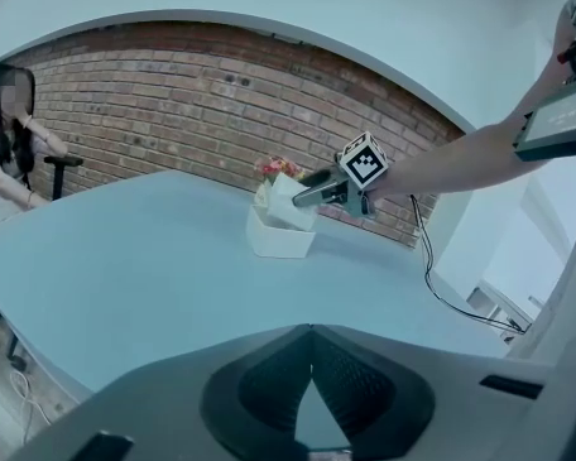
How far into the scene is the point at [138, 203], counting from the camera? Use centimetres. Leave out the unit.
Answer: 41.6
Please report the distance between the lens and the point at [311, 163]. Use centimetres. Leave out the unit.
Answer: 77.7
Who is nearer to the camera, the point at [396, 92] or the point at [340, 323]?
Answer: point at [340, 323]
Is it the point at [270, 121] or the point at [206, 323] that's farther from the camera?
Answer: point at [270, 121]
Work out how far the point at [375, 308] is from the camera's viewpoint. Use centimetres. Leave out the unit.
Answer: 32.3
